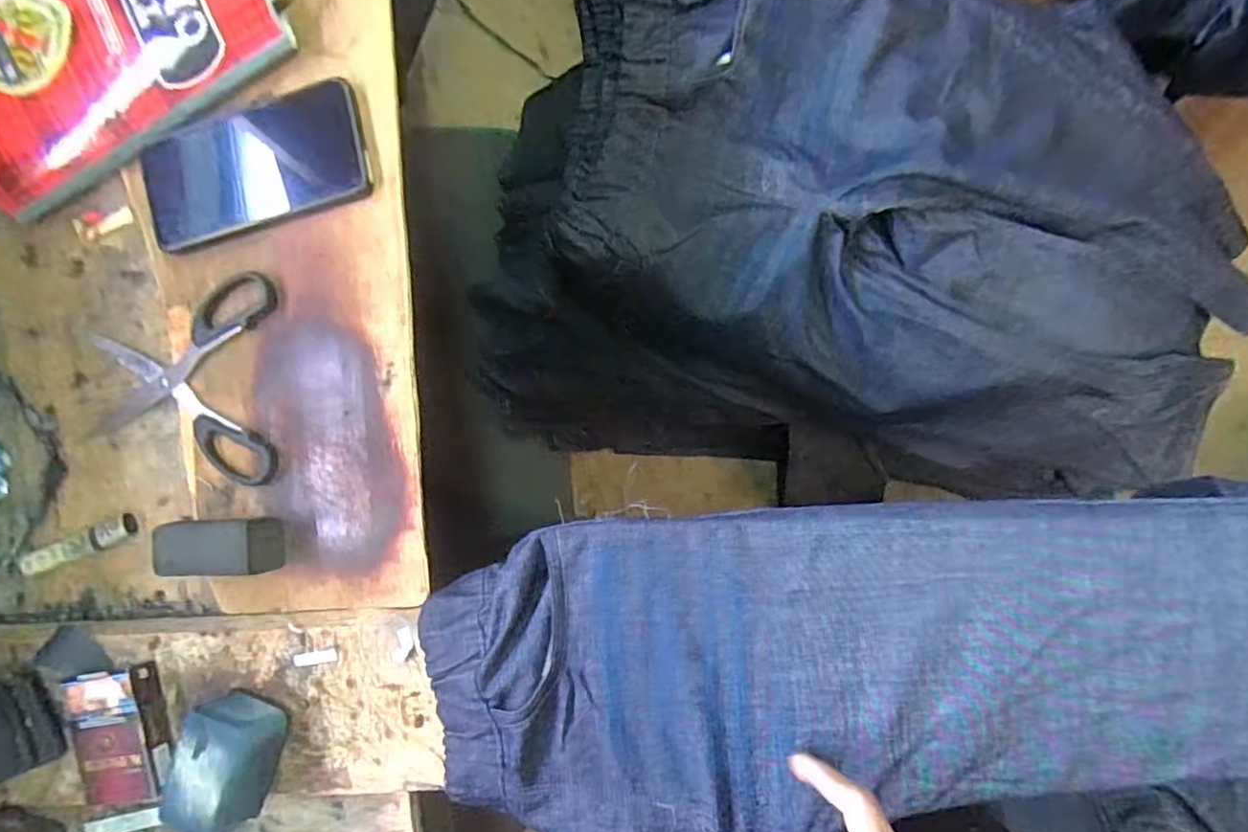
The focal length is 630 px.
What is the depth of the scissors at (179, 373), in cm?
45.8
